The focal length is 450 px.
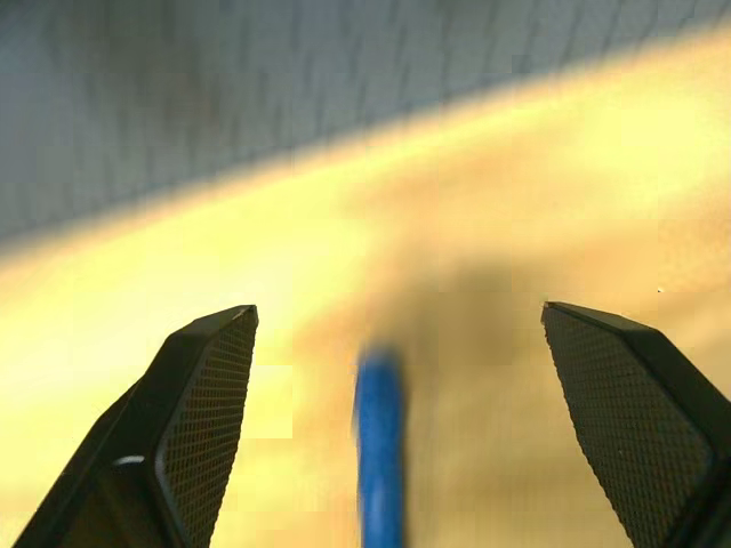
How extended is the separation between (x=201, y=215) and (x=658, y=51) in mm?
275

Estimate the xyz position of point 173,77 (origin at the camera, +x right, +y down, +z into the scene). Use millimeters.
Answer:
(-93, -97, 215)

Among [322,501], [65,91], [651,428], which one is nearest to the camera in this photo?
[651,428]

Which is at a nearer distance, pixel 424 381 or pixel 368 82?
pixel 424 381

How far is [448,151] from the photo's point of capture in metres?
0.248

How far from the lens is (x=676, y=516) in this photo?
63mm

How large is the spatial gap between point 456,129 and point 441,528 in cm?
19.9

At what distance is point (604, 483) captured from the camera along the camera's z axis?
8.0 cm

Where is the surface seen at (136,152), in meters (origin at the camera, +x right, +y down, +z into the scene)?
(-0.129, -0.070, 0.251)

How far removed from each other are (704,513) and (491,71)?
9.17 inches

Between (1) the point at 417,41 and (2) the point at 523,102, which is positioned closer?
(1) the point at 417,41

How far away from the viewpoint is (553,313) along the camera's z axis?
103mm

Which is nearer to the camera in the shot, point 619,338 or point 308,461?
point 619,338

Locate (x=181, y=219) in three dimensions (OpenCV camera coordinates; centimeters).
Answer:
(-11.3, -3.5, 27.3)

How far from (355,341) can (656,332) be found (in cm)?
15.0

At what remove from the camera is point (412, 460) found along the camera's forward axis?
186 millimetres

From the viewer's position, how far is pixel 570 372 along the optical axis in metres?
0.094

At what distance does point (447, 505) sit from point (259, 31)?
0.719ft

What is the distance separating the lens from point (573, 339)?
92 mm

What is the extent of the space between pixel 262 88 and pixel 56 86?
0.310 feet

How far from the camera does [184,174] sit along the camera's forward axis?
271 mm

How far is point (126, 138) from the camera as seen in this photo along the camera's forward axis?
24.2 centimetres

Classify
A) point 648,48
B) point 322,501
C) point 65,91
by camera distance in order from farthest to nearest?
point 648,48
point 65,91
point 322,501
